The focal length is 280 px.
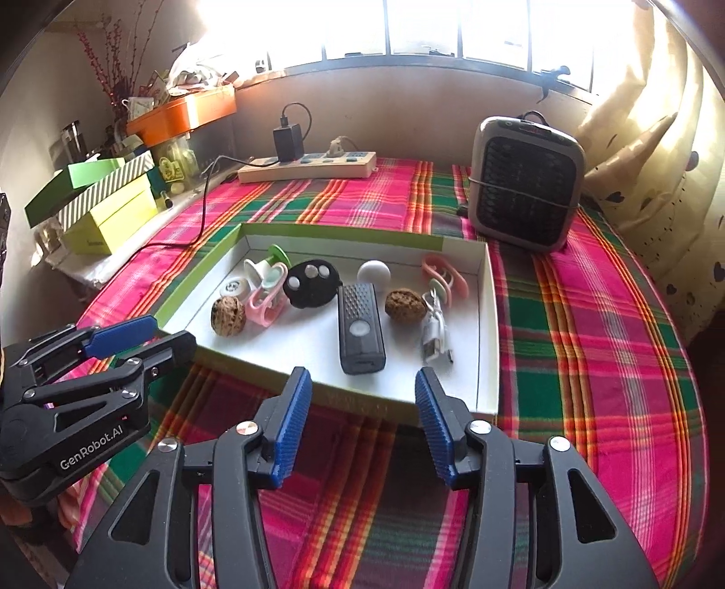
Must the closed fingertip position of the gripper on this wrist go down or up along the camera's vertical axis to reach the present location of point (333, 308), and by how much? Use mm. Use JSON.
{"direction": "up", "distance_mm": 33}

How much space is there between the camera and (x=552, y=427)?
0.438 feet

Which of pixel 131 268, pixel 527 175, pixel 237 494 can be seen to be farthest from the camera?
pixel 131 268

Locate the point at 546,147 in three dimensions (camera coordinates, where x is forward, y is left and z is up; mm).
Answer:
(177, -165, 139)

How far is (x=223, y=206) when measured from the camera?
1.265 feet

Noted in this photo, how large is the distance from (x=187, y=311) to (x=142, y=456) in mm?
127

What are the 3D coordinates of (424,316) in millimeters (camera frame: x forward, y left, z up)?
(192, -45, -8)

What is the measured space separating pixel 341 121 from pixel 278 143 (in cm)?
16.5

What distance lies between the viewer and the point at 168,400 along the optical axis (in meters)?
0.16

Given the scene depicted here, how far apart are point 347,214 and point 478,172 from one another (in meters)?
0.16

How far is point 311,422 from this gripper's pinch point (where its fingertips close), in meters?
0.05

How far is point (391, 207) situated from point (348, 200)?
0.06m

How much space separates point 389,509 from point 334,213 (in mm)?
302

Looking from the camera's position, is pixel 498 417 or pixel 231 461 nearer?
pixel 231 461

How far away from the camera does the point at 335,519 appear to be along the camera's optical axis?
0.373 feet

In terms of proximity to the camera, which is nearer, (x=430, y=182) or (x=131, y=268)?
(x=131, y=268)

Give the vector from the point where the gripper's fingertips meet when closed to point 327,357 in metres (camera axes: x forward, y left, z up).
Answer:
(0.055, 0.023, 0.001)

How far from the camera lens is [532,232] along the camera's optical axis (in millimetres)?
232

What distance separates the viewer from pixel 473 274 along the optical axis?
0.752ft

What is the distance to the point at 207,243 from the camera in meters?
0.31

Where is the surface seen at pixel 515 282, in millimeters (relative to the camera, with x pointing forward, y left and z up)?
(226, -142, 20)

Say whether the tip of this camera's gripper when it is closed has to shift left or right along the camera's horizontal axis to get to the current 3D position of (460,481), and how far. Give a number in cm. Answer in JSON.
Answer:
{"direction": "right", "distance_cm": 2.7}

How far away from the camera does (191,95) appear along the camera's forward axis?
350 millimetres

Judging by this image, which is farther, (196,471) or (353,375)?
(353,375)

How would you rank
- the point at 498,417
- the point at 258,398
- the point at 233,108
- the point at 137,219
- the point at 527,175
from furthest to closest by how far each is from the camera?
the point at 233,108 > the point at 137,219 > the point at 527,175 > the point at 258,398 > the point at 498,417

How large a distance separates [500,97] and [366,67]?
0.26 m

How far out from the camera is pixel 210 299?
0.23m
